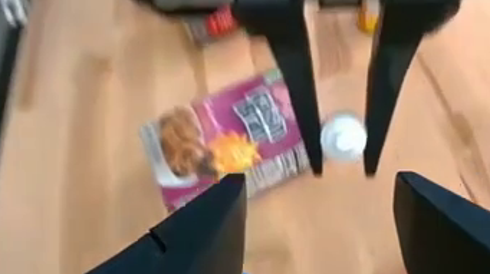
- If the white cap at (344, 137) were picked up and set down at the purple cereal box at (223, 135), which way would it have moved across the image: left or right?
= left
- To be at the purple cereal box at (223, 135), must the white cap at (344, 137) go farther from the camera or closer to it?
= farther
